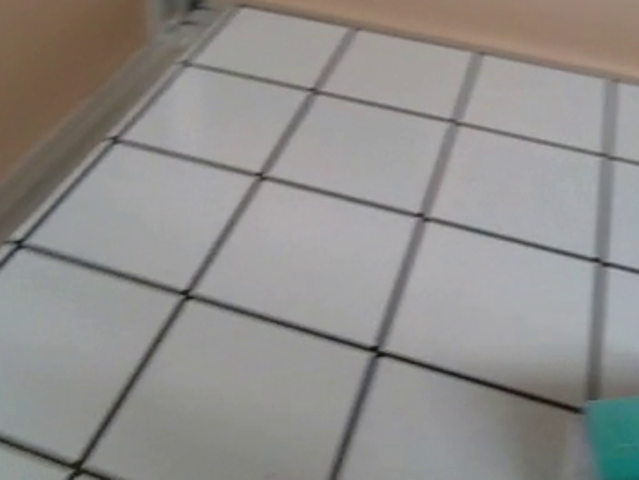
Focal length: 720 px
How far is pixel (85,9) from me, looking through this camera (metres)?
0.515 m.

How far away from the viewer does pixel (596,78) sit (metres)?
0.524 m.

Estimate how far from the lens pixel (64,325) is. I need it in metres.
0.344 m.

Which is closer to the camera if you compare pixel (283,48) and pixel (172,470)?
Pixel (172,470).

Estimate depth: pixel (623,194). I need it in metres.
0.431 m.

